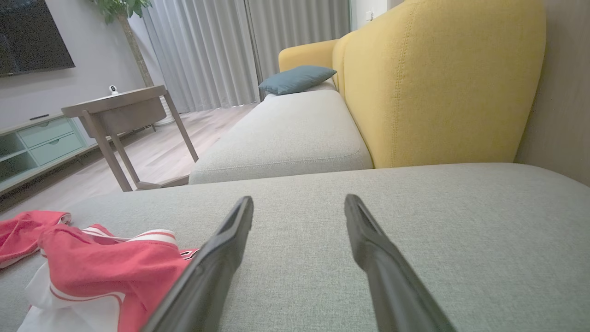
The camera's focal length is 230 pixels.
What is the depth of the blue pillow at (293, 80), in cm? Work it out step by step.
Physical span: about 52.5 cm
Endpoints: (265, 90), (330, 68)
Span in pixels = sqrt((330 - 265)^2 + (90 - 68)^2) = 69 px
Distance = focal length * physical span / span in pixels = 230 * 52.5 / 69 = 175.0 cm
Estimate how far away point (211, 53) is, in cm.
343.7
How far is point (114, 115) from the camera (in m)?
0.967
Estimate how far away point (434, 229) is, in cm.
27.2
